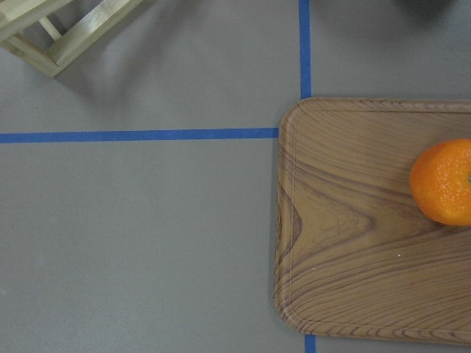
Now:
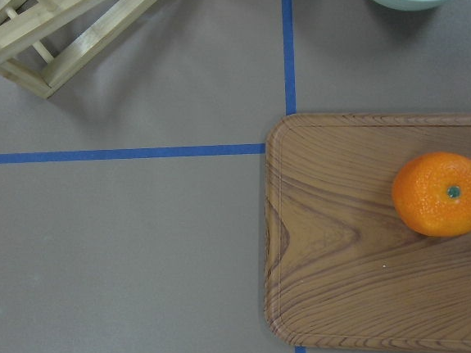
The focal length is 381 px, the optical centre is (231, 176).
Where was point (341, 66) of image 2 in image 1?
[359, 49]
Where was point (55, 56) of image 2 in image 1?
[62, 34]
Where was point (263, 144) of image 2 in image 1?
[276, 128]
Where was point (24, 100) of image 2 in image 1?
[31, 78]
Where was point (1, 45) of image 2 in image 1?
[8, 18]
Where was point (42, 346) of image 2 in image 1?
[46, 329]
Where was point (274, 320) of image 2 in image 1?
[285, 307]
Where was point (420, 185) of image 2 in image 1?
[441, 172]
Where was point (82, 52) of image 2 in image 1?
[90, 29]
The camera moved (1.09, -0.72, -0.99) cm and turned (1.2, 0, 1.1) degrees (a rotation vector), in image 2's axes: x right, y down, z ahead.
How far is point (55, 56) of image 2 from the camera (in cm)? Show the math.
Match in image 1: (62, 34)
Lens distortion: small
Corrected for the turn = (62, 34) rotated by (-1.2, 0, -1.1) degrees = (61, 46)
Parallax in y = 46 - 56 = -10 px
Pixels from centre = 46 - 176 = -130 px
Depth = (focal length · move down - pixels from centre · move ahead) / parallax = (381 · (-0.72) - (-130) · (-0.99)) / (-10) = (-274.32 - 128.7) / (-10) = -403.02 / (-10) = 40.3 cm
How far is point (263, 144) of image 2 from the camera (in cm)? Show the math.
Match in image 1: (276, 128)
Lens distortion: small
Corrected for the turn = (276, 128) rotated by (-1.2, 0, -1.1) degrees = (275, 135)
Parallax in x = 275 - 263 = 12 px
Pixels from centre = 275 - 231 = 44 px
Depth = (focal length · move right - pixels from centre · move ahead) / parallax = (381 · 1.09 - 44 · (-0.99)) / 12 = (415.29 - (-43.56)) / 12 = 458.85 / 12 = 38.2 cm
